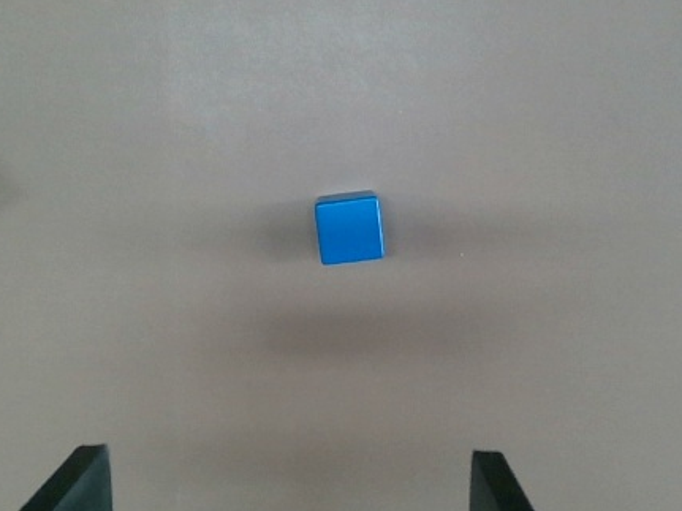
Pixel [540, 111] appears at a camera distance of 50.7 centimetres.
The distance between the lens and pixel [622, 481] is 58.1 centimetres.
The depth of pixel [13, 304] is 53.9 centimetres.
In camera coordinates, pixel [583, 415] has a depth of 56.6 centimetres.
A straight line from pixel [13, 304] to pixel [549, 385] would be 48.6 centimetres long.
